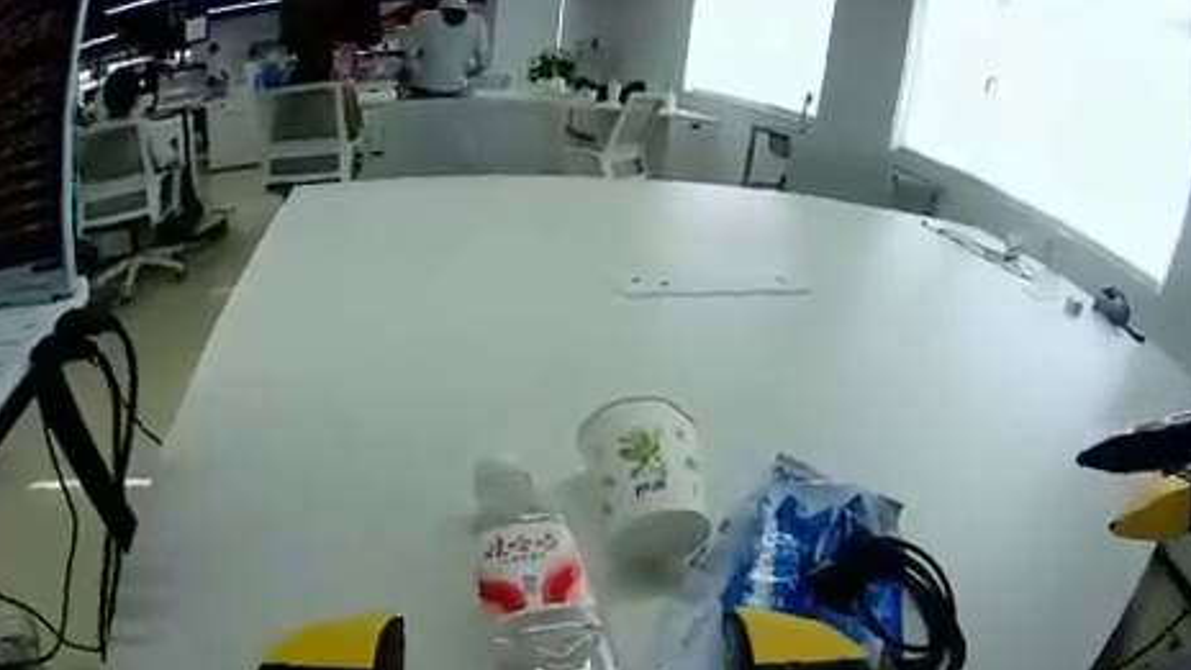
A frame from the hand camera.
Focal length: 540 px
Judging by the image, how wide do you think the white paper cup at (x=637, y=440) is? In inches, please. 2.2
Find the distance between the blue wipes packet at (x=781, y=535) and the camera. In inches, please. 11.3
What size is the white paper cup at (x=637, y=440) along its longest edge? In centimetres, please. 9.3
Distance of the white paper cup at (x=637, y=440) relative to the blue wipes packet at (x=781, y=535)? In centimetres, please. 10.3
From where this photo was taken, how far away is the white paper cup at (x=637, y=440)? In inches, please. 11.6
